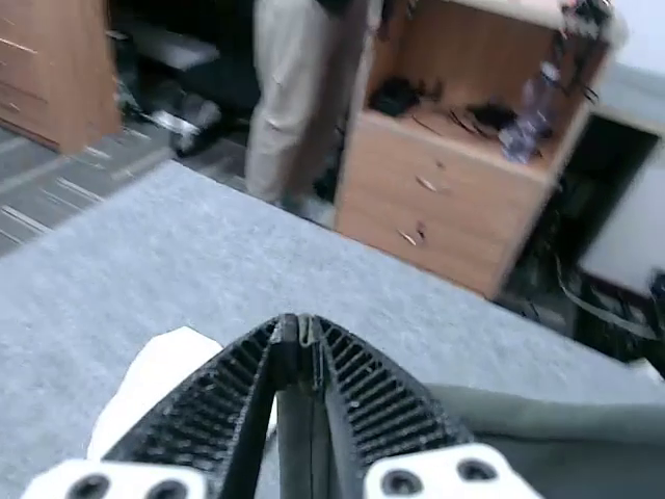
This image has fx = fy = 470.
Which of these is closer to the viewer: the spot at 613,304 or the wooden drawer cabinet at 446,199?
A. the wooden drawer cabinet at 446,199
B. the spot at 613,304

A

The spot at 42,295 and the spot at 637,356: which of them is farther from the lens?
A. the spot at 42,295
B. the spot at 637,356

B

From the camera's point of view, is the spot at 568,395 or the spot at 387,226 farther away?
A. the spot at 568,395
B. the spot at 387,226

B

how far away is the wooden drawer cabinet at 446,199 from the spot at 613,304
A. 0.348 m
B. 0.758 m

B

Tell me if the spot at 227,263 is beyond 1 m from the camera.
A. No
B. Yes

A

